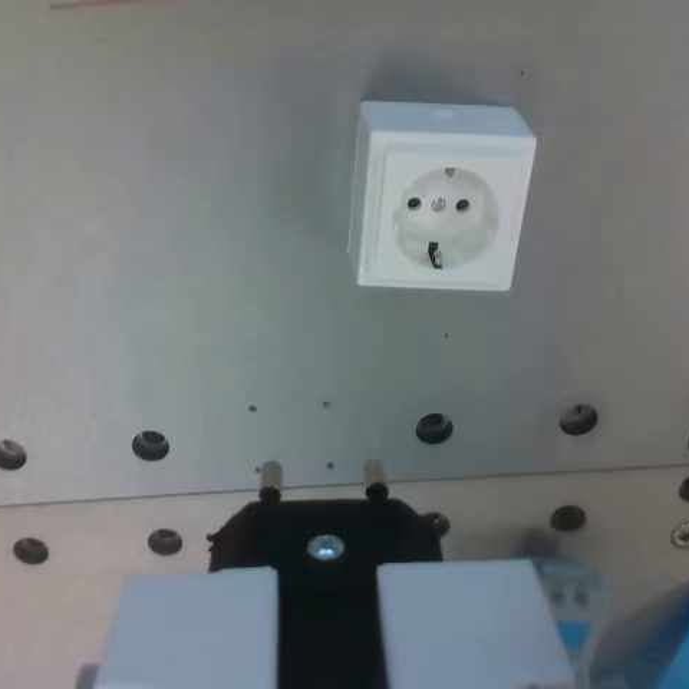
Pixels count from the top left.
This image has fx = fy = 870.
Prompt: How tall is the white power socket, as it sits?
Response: approx. 57 mm

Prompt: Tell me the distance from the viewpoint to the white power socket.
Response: approx. 325 mm

